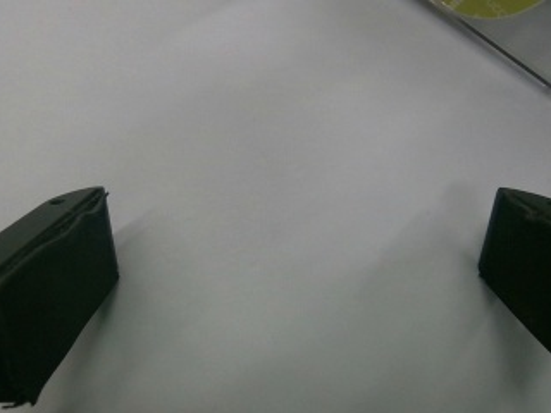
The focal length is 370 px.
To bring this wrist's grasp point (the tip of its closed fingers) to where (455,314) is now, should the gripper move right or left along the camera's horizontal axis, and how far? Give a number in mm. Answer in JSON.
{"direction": "right", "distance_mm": 35}

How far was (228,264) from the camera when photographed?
9.6 centimetres

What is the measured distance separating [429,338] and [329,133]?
0.062 meters

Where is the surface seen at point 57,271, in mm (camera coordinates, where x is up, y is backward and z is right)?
(-11, -63, -37)

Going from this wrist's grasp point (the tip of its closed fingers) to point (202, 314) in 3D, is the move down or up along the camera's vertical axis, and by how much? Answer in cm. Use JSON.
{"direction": "down", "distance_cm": 2.0}

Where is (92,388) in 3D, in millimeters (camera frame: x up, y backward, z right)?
(-41, -84, -42)

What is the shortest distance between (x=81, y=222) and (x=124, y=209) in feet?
0.109

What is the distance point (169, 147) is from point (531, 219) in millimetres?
91

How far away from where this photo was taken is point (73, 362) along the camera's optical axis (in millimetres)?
86

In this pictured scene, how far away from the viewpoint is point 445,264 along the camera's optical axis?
3.81 inches

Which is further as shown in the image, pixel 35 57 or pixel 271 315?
pixel 35 57

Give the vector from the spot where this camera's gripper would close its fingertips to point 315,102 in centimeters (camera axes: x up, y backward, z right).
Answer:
(3.9, -0.4, 0.3)

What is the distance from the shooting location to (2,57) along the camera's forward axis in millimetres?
121

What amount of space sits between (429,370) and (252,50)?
107 millimetres

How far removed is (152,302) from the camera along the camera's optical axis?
0.091 meters

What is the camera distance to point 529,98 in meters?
0.118

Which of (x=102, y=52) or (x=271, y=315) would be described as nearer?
(x=271, y=315)

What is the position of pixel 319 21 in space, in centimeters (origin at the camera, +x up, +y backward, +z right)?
(6.5, -13.0, 1.5)

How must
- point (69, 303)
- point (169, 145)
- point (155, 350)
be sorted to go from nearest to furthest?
1. point (69, 303)
2. point (155, 350)
3. point (169, 145)

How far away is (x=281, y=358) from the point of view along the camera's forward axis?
0.087 metres

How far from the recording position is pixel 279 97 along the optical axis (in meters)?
0.117

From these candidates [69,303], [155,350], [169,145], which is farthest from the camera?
[169,145]

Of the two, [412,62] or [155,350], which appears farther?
[412,62]

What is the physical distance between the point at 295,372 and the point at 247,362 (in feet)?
0.037

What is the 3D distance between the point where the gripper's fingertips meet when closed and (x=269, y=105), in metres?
0.039

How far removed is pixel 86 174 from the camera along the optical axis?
105mm
